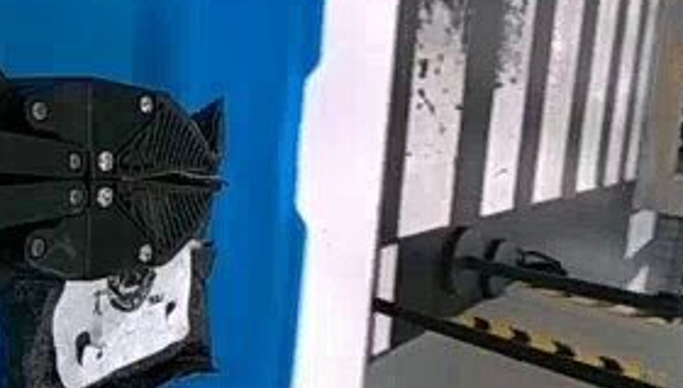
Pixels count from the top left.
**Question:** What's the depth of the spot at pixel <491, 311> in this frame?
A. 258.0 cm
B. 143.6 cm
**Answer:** A

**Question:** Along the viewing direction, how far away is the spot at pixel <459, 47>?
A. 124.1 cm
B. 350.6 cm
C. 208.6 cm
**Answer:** C

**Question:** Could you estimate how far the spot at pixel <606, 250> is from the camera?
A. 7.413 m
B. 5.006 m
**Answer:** B

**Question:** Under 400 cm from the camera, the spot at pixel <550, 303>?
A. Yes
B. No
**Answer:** A

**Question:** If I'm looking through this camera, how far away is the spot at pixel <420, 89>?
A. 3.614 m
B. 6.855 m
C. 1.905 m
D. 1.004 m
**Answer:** C

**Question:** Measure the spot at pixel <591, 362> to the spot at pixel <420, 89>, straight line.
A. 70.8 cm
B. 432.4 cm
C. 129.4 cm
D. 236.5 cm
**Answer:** C

